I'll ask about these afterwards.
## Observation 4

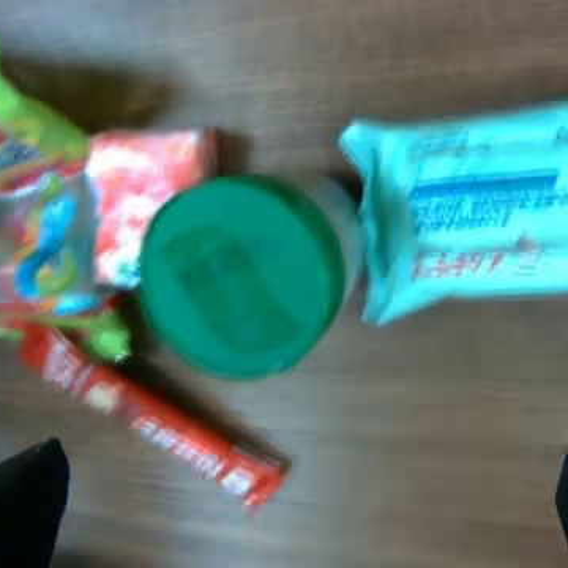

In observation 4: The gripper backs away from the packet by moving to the left.
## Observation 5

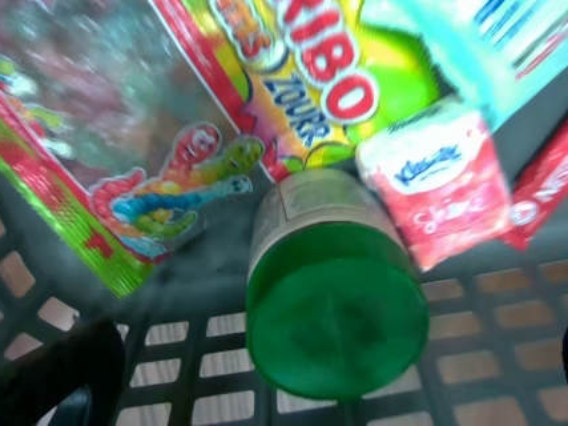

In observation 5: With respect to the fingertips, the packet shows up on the right side of the frame.
